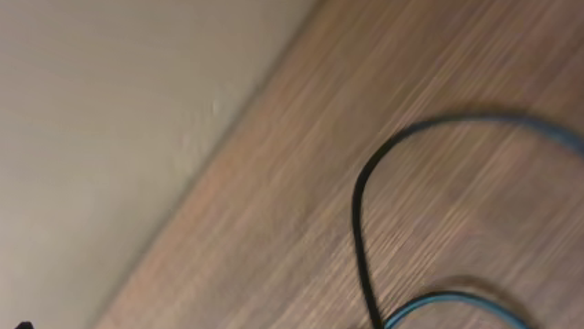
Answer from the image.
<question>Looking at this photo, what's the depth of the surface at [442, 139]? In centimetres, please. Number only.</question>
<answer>29.2</answer>
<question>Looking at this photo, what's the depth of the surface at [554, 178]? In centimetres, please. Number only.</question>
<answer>25.7</answer>
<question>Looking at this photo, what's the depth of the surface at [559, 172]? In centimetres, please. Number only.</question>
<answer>25.7</answer>
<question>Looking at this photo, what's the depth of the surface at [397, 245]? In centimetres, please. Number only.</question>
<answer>28.0</answer>
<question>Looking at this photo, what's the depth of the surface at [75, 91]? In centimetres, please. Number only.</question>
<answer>27.3</answer>
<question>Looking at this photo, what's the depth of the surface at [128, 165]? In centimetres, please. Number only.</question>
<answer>32.8</answer>
